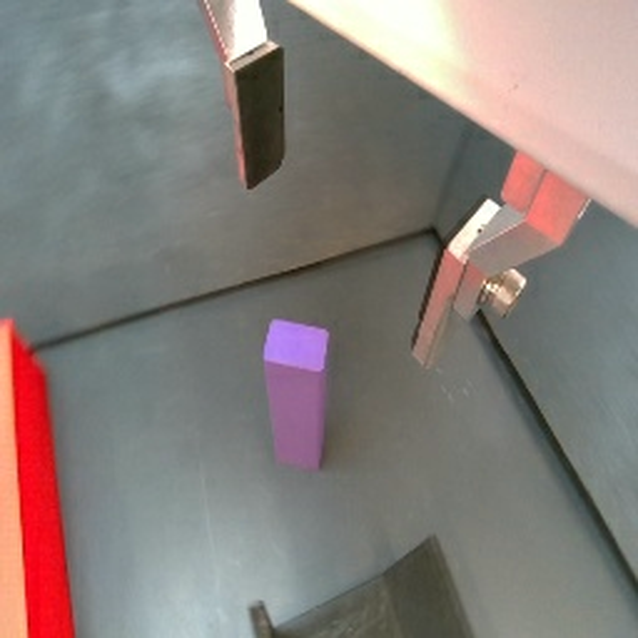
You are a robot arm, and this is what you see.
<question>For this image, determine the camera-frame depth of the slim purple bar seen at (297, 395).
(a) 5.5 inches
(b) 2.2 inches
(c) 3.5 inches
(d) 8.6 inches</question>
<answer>(d)</answer>
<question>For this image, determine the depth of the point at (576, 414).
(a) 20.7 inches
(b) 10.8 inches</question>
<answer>(b)</answer>
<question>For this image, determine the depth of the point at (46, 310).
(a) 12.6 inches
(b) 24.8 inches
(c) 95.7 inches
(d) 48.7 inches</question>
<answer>(a)</answer>
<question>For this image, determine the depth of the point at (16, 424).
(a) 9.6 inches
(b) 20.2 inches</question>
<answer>(a)</answer>
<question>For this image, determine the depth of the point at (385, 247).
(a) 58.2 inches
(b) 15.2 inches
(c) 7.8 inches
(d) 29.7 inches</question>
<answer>(b)</answer>
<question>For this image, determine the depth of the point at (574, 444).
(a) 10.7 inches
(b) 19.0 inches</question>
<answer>(a)</answer>
